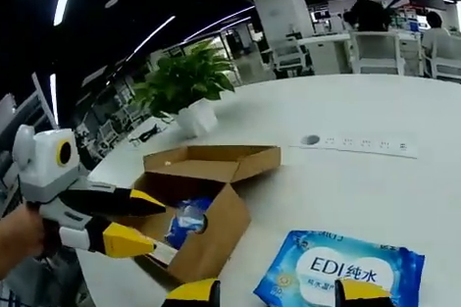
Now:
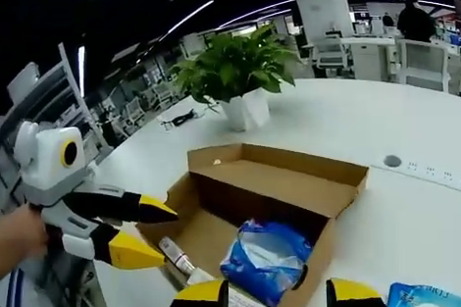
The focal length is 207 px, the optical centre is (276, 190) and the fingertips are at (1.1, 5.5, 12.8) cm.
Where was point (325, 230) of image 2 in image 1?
[222, 193]
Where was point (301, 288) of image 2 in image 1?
[205, 234]
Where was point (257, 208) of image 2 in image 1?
[193, 191]
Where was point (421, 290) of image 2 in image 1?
[313, 235]
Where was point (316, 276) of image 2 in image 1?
[231, 233]
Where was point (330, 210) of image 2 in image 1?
[230, 179]
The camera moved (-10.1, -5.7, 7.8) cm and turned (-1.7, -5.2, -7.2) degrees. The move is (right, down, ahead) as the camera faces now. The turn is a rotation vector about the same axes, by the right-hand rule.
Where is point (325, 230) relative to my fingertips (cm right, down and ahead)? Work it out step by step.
Same point in image 1: (222, 193)
Lens distortion: small
Without the rotation = (222, 193) rotated by (1.7, 5.2, 7.2) degrees = (242, 181)
Parallax in x = 242 − 325 = -83 px
Pixels from centre = 242 − 276 = -34 px
Depth = (focal length × move right − pixels from centre × move ahead) / parallax = (207 × (-10.1) − (-34) × 7.8) / (-83) = (-2090.7 − (-265.2)) / (-83) = -1825.5 / (-83) = 22.0 cm
Right of the camera ≈ 5.3 cm
Down from the camera ≈ 4.4 cm
Offset = (right, down, depth) − fingertips = (5.3, 4.4, 22.0) − (1.1, 5.5, 12.8) = (4.2, -1.1, 9.2) cm
Would the fingertips close on that exact spot? no
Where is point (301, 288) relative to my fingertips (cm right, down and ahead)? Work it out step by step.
Same point in image 1: (205, 234)
Lens distortion: too large to triangulate
Depth ≈ 19.3 cm
Right of the camera ≈ 2.5 cm
Down from the camera ≈ 10.1 cm
Offset = (right, down, depth) − fingertips = (2.5, 10.1, 19.3) − (1.1, 5.5, 12.8) = (1.4, 4.6, 6.5) cm
Would the fingertips close on that exact spot? no
